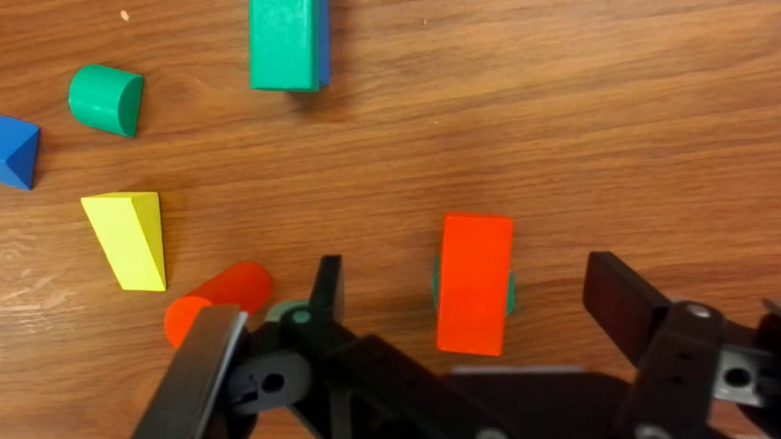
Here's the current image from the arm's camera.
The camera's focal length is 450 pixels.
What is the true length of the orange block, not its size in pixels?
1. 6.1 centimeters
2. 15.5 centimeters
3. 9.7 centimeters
1. 6.1 centimeters

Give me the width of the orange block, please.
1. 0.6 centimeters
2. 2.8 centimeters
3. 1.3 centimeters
2. 2.8 centimeters

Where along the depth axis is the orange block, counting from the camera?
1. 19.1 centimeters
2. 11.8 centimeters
1. 19.1 centimeters

